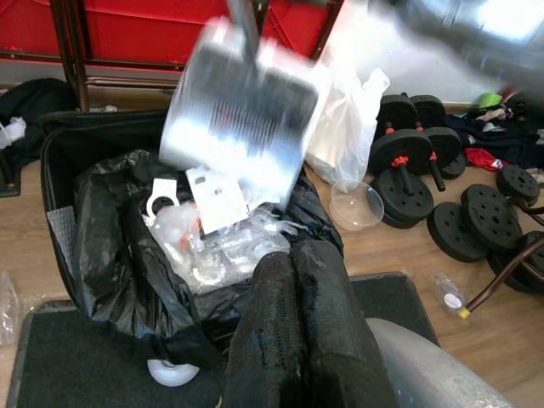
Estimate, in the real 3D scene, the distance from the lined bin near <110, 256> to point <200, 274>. It's about 15.9 centimeters.
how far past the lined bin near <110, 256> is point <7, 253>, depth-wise Point <7, 253> is farther by 17.4 centimeters.
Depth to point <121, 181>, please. Around 65.7 centimeters.
